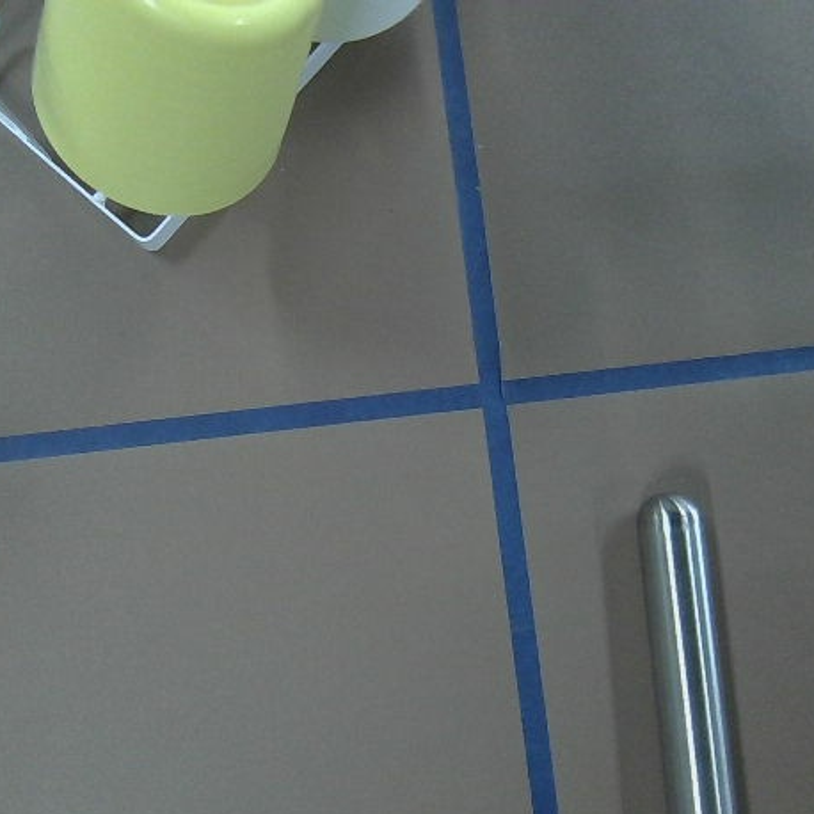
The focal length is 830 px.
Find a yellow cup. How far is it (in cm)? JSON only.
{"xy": [162, 96], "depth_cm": 20.0}
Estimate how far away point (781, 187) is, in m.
0.338
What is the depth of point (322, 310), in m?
0.331
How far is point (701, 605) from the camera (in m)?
0.313
